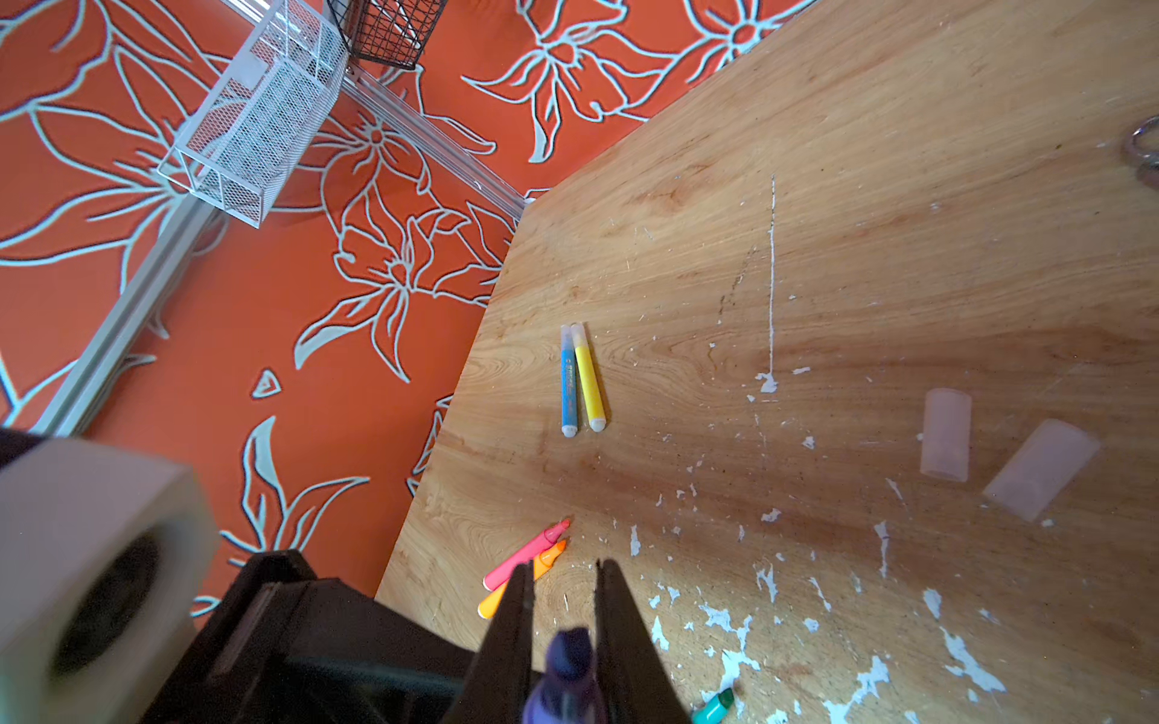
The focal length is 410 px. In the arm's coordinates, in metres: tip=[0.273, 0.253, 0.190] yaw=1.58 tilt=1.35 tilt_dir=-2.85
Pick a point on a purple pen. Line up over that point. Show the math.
Purple pen: pixel (565, 700)
Where the gripper would land: (871, 657)
Error right in the image: about 0.005 m, after correcting for the viewing angle (in raw pixels, the point is left of the landing spot)
Error up in the image: about -0.020 m
Image right, in the arm's axes = (cos(yaw), sin(yaw)) = (cos(1.58), sin(1.58)) = (-0.009, 1.000)
Image up, in the arm's axes = (-sin(yaw), cos(yaw)) = (-1.000, -0.009)
Move = error right * image right + error up * image up = 0.005 * (-0.009, 1.000) + (-0.020) * (-1.000, -0.009) = (0.020, 0.005) m
New position = tip + move = (0.273, 0.253) + (0.020, 0.005) = (0.293, 0.258) m
Distance to move = sqrt(0.020^2 + 0.005^2) = 0.021 m
Already lined up (within 0.02 m)? 0.021 >= 0.02, so no
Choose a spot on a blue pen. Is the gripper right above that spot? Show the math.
Blue pen: pixel (569, 415)
Where the gripper would land: (871, 657)
Error right in the image: about -0.175 m
Error up in the image: about 0.203 m
Image right, in the arm's axes = (cos(yaw), sin(yaw)) = (cos(1.58), sin(1.58)) = (-0.009, 1.000)
Image up, in the arm's axes = (-sin(yaw), cos(yaw)) = (-1.000, -0.009)
Move = error right * image right + error up * image up = -0.175 * (-0.009, 1.000) + 0.203 * (-1.000, -0.009) = (-0.201, -0.177) m
New position = tip + move = (0.273, 0.253) + (-0.201, -0.177) = (0.072, 0.076) m
Distance to move = sqrt((-0.201)^2 + (-0.177)^2) = 0.268 m
Lined up (within 0.02 m)? 0.268 >= 0.02, so no
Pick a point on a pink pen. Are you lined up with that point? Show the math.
Pink pen: pixel (549, 536)
Where the gripper would land: (871, 657)
Error right in the image: about -0.208 m
Error up in the image: about 0.103 m
Image right, in the arm's axes = (cos(yaw), sin(yaw)) = (cos(1.58), sin(1.58)) = (-0.009, 1.000)
Image up, in the arm's axes = (-sin(yaw), cos(yaw)) = (-1.000, -0.009)
Move = error right * image right + error up * image up = -0.208 * (-0.009, 1.000) + 0.103 * (-1.000, -0.009) = (-0.101, -0.209) m
New position = tip + move = (0.273, 0.253) + (-0.101, -0.209) = (0.172, 0.044) m
Distance to move = sqrt((-0.101)^2 + (-0.209)^2) = 0.232 m
Lined up (within 0.02 m)? 0.232 >= 0.02, so no
